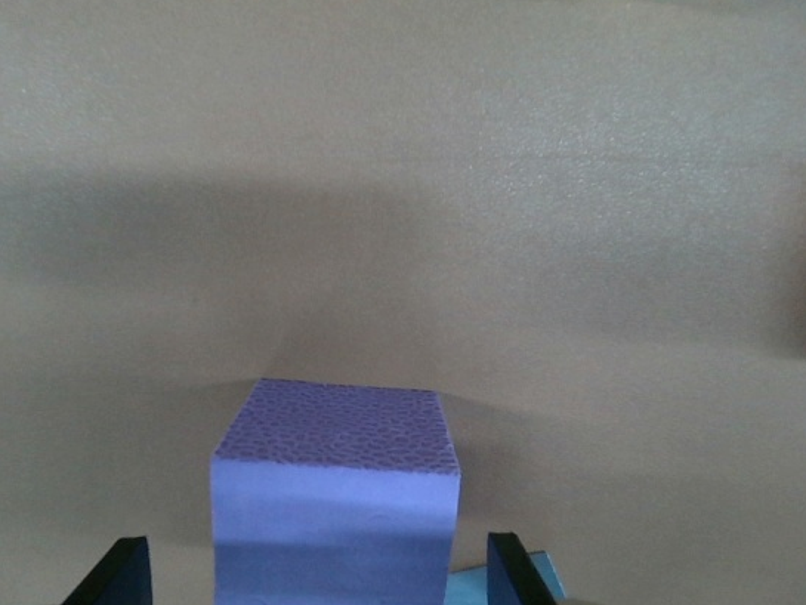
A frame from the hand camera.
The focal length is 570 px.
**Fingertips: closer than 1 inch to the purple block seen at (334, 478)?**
no

